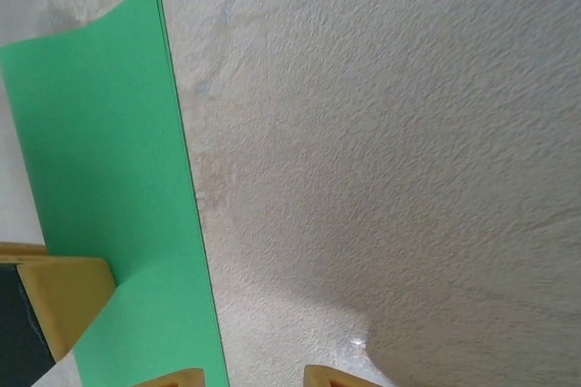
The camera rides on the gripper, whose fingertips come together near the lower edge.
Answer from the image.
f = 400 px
tool tip to the green paper near (93, 95), distance please
(in mm) Just the number. -> 123
